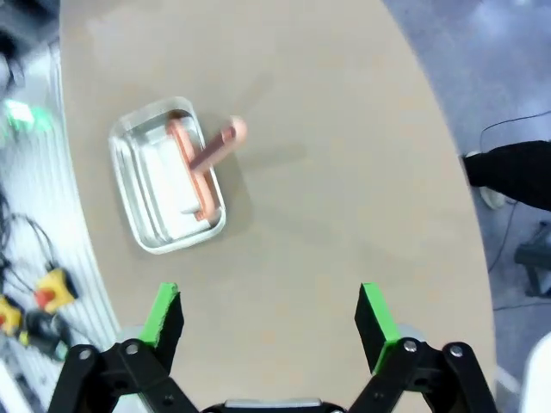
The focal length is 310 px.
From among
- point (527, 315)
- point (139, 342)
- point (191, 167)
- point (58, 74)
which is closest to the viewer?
point (139, 342)

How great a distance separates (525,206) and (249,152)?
4.984 ft

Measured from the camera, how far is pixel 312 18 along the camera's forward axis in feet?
1.412

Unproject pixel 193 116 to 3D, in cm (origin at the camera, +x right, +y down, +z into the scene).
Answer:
(-10.8, -12.5, 38.4)

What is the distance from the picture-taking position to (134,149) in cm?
42.9

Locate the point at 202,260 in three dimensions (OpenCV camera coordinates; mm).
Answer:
(-106, 69, 438)

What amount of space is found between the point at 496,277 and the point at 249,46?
1.485 meters

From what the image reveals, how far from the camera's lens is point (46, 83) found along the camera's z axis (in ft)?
1.899

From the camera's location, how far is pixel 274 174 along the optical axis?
434mm

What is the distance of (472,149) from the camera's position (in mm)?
1263

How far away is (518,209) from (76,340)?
71.82 inches

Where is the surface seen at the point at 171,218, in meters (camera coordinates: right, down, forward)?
(-0.152, 0.010, 0.437)

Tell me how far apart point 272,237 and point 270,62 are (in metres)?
0.260

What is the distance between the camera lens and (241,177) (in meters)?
0.435

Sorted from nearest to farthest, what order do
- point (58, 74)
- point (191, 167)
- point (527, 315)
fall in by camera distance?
point (191, 167) < point (58, 74) < point (527, 315)

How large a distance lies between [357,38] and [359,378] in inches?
21.20

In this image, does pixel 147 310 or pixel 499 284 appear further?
pixel 499 284

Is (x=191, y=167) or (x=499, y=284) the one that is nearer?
(x=191, y=167)

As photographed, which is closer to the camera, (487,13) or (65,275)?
(65,275)

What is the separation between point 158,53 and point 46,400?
958 mm

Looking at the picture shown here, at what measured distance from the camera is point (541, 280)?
116.3 cm

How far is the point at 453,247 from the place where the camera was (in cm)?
42.9

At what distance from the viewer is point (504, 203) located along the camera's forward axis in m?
1.231
